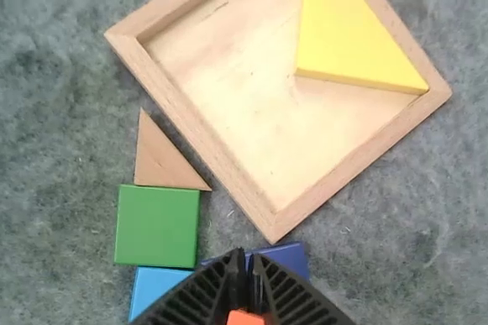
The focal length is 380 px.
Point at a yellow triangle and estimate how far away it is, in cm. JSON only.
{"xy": [353, 46], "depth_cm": 19.9}
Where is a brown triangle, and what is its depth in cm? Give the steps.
Position in the image: (164, 160)
Edge pixels: (135, 184), (177, 148)
Size in the image = √((177 − 135)² + (184 − 148)²) = 55 px
Actual size ≈ 2.6 cm
Depth = focal length × actual size ÷ size in the image = 380 × 2.6 ÷ 55 = 18.0 cm
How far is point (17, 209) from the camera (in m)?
0.179
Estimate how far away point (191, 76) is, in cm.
19.3
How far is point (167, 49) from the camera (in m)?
0.192
